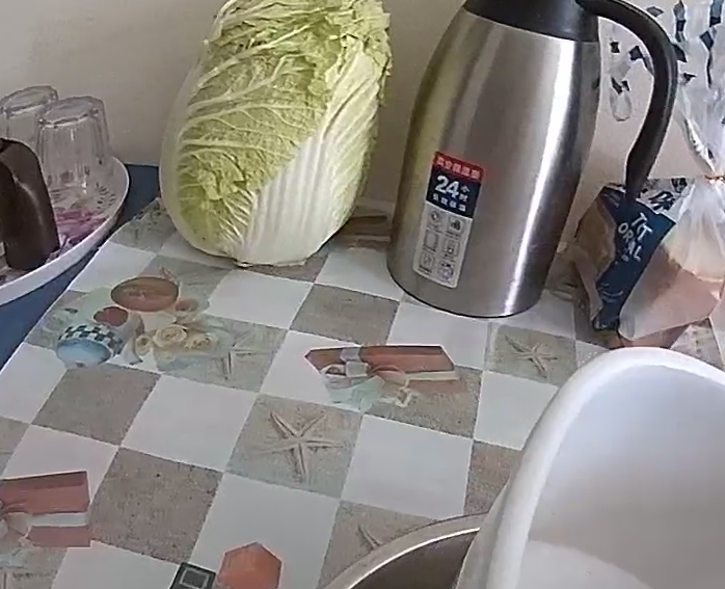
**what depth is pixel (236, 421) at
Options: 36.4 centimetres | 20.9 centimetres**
36.4 centimetres

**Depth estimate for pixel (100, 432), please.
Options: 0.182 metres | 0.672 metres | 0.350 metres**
0.350 metres

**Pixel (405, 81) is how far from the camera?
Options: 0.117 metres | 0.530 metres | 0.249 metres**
0.530 metres

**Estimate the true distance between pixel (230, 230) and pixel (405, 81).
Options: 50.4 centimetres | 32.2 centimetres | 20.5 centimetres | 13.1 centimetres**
20.5 centimetres

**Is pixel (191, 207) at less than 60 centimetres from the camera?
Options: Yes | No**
Yes

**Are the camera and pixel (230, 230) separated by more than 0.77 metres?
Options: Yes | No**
No

